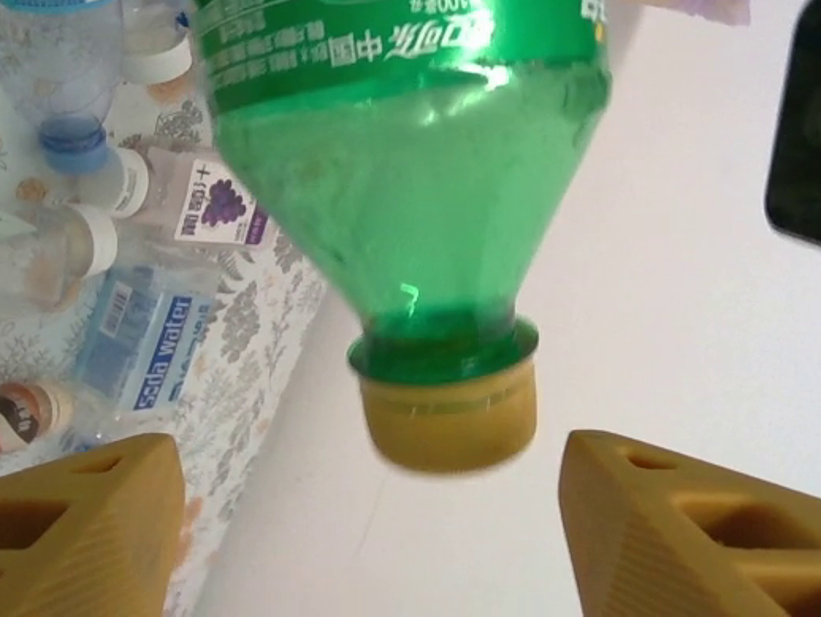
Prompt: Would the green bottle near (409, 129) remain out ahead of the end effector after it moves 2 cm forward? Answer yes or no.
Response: no

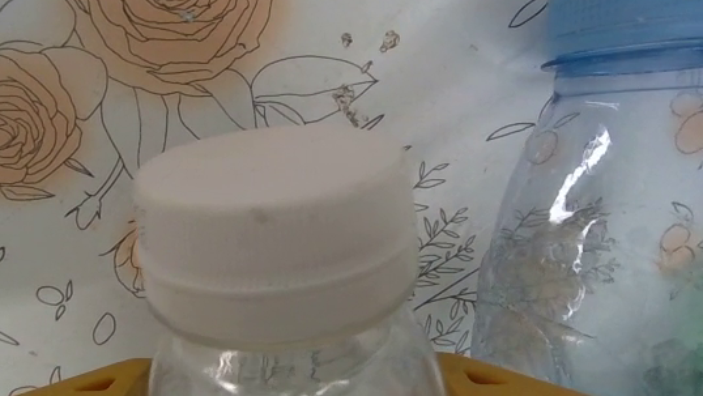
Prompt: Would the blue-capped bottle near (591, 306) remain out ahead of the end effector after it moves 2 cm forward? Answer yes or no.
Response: yes

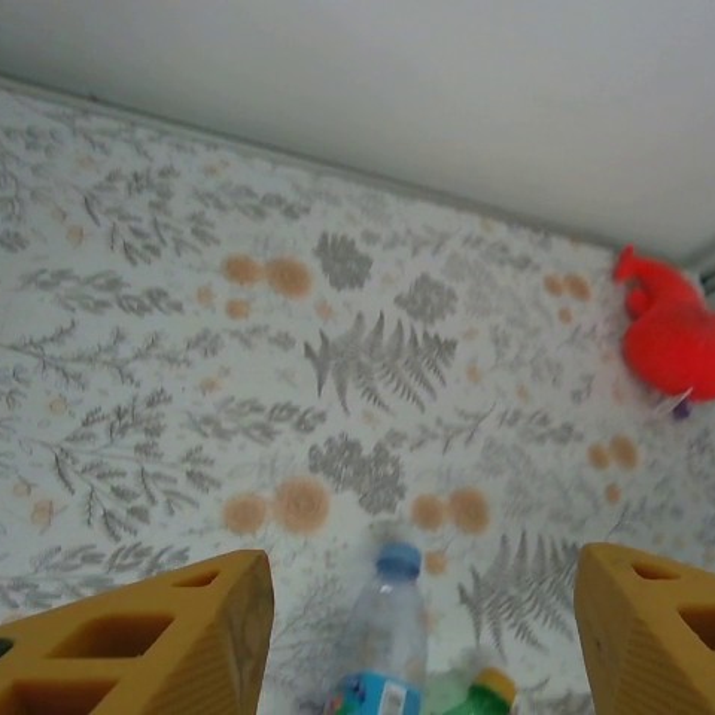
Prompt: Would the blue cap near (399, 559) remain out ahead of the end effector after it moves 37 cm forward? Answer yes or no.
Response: no

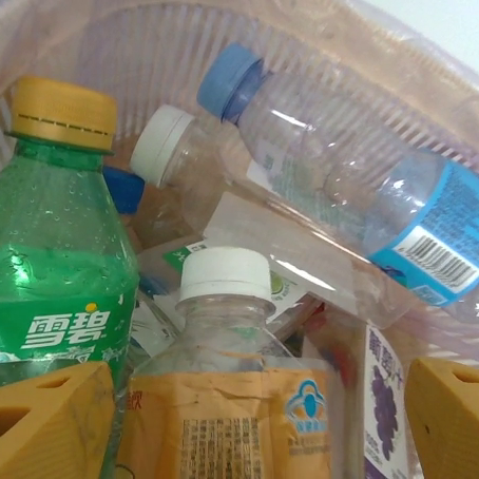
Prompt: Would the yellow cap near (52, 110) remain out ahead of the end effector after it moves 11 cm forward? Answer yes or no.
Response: no

